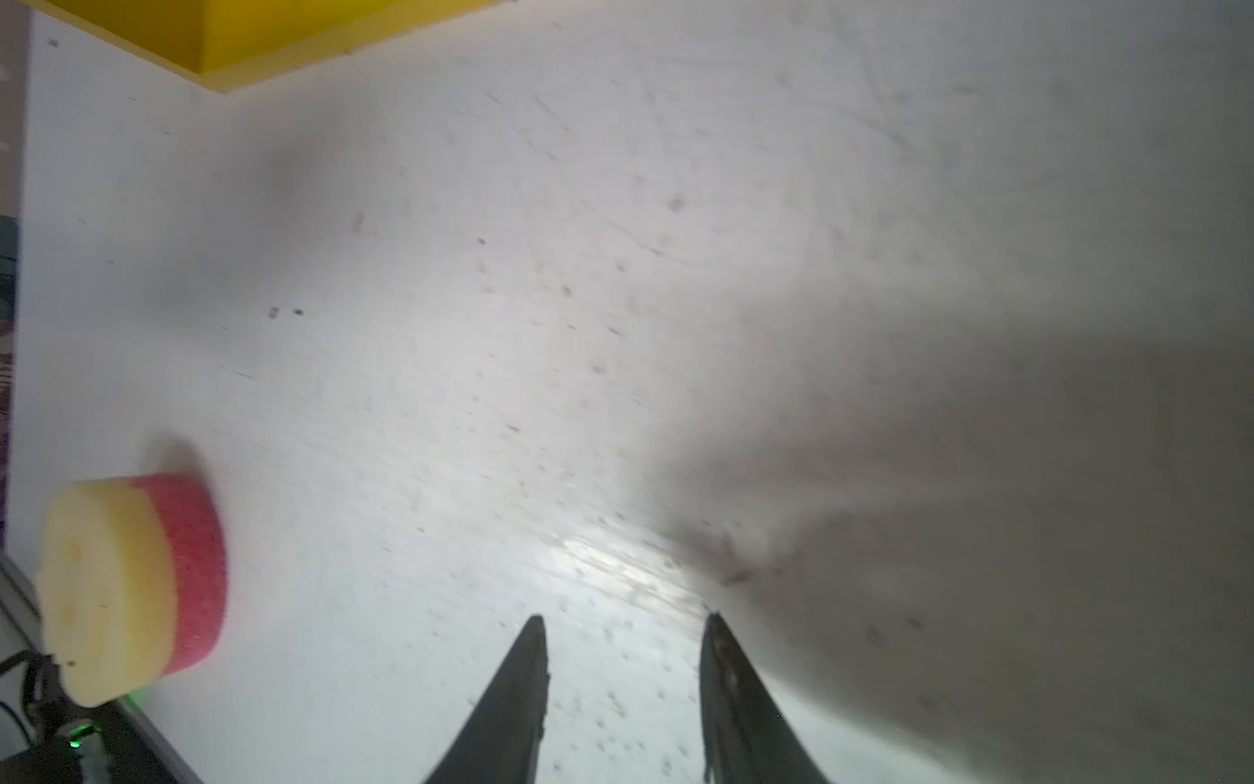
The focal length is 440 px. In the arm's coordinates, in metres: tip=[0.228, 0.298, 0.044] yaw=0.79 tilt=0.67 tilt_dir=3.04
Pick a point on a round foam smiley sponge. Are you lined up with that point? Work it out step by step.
Round foam smiley sponge: at (129, 584)
Spot straight below the gripper: (673, 581)
Error right in the image ≈ -0.245 m
Error up in the image ≈ -0.027 m
Image right, in the arm's axes = (cos(yaw), sin(yaw)) = (cos(0.79), sin(0.79)) = (0.704, 0.710)
Image up, in the arm's axes = (-sin(yaw), cos(yaw)) = (-0.710, 0.704)
Move = error right × image right + error up × image up = -0.245 × (0.704, 0.710) + (-0.027) × (-0.710, 0.704) = (-0.153, -0.193) m
New position = tip + move = (0.228, 0.298) + (-0.153, -0.193) = (0.075, 0.105) m
Length of the move = √((-0.153)² + (-0.193)²) = 0.246 m
Lined up (within 0.02 m)? 0.246 ≥ 0.02, so no
